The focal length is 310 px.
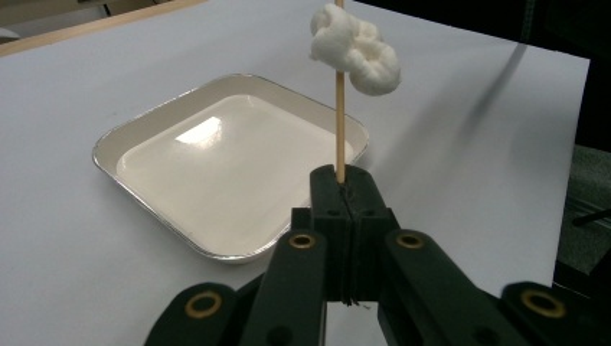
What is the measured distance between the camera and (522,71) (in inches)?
14.23

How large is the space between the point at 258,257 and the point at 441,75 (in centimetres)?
29.4

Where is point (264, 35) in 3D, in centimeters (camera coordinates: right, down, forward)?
(-5.3, -17.7, 40.1)

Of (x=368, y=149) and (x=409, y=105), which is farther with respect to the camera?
(x=409, y=105)

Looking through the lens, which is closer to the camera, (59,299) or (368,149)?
(59,299)

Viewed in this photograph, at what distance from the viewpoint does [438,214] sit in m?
0.205

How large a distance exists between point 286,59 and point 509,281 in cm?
29.5

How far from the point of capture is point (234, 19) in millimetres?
433

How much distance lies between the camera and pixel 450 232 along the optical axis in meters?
0.195

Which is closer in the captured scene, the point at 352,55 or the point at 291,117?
the point at 352,55

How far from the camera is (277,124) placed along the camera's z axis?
261mm

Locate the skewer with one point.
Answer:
[339, 108]

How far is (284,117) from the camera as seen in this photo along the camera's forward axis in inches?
10.56

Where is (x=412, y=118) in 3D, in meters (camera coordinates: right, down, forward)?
(0.097, -0.049, 0.282)

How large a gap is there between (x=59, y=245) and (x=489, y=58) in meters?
0.459

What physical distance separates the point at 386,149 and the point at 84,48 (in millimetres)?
350

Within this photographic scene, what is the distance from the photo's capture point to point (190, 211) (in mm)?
194

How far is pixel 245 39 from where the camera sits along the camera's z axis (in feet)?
1.272
